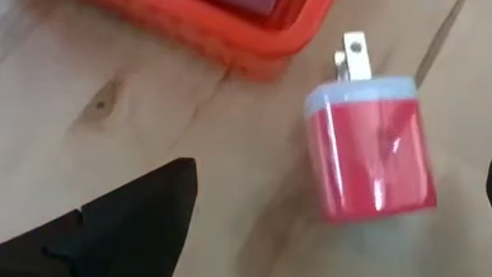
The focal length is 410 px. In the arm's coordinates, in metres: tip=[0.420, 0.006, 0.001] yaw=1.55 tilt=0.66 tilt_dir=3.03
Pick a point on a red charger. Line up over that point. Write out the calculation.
Red charger: at (362, 113)
Spot straight below the gripper: (346, 174)
Offset right in the picture: about 0.002 m
Offset up in the picture: about 0.013 m
Picture right, in the arm's axes = (cos(yaw), sin(yaw)) = (cos(1.55), sin(1.55)) = (0.021, 1.000)
Picture up, in the arm's axes = (-sin(yaw), cos(yaw)) = (-1.000, 0.021)
Move = offset right * picture right + offset up * picture up = 0.002 * (0.021, 1.000) + 0.013 * (-1.000, 0.021) = (-0.013, 0.002) m
Target = tip + move = (0.420, 0.006) + (-0.013, 0.002) = (0.407, 0.008) m
Length of the move = sqrt((-0.013)^2 + 0.002^2) = 0.013 m
Lined up before the move (within 0.02 m)? 0.013 < 0.02, so yes
